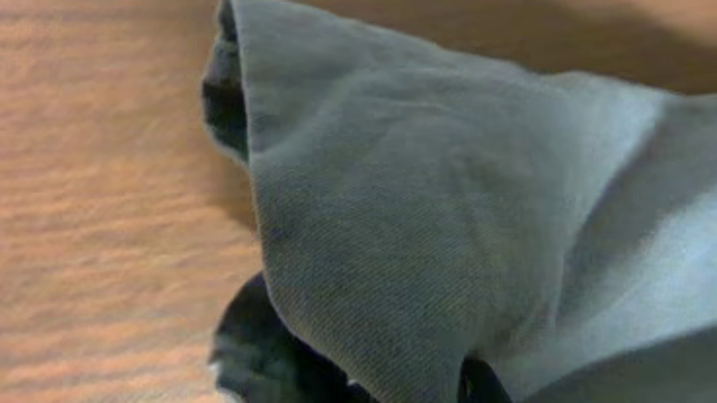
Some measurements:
Input: Measure the straight-line distance from the spot at pixel 546,73 to the spot at pixel 26,26.
A) 7.5 centimeters
B) 4.3 centimeters
C) 23.2 centimeters
D) 13.2 centimeters
Output: C)
Input: Range to the spot at pixel 88,318?
A) 12.6 centimeters
B) 27.3 centimeters
C) 2.7 centimeters
D) 5.8 centimeters
Output: B)
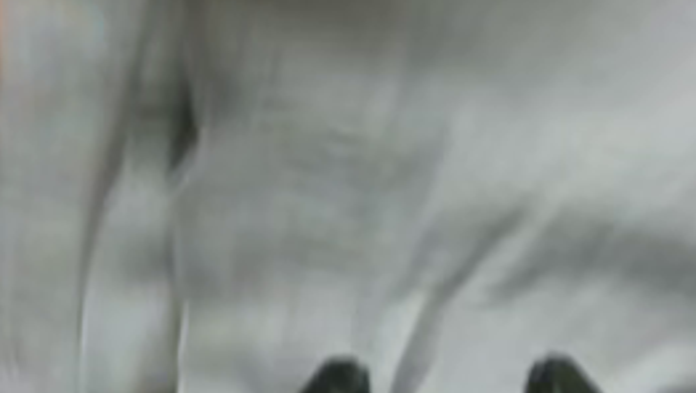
Input: Measure the straight-line distance from the spot at pixel 654,221 to the spot at pixel 689,266.
Output: 1.7 centimeters
Input: Range to the spot at pixel 636,67?
A) 44.3 centimeters
B) 21.7 centimeters
Output: B)
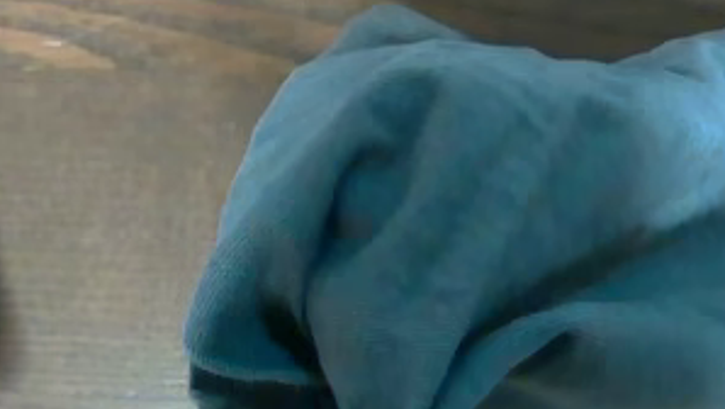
Input: Measure the straight-line distance from the spot at pixel 135,205 to the spot at pixel 52,183.
A) 1.6 centimeters
B) 3.1 centimeters
C) 0.9 centimeters
Output: B)
Input: Range to the spot at pixel 52,183?
A) 47.6 centimeters
B) 28.1 centimeters
C) 16.6 centimeters
Output: B)
